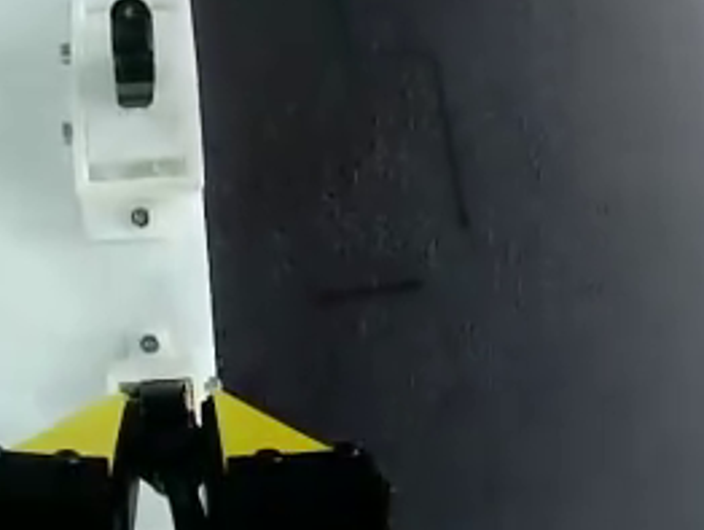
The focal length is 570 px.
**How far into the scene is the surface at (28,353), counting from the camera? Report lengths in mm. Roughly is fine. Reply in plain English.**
The surface at (28,353) is at a depth of 126 mm.

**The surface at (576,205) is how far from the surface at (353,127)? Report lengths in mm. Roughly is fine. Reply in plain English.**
Taking depth into account, the surface at (353,127) and the surface at (576,205) are 95 mm apart.

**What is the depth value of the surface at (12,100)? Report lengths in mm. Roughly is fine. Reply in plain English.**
In camera coordinates, the surface at (12,100) has a depth of 123 mm.

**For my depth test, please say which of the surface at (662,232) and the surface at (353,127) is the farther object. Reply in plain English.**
When the surface at (662,232) and the surface at (353,127) are compared by camera distance, the farther is the surface at (662,232).

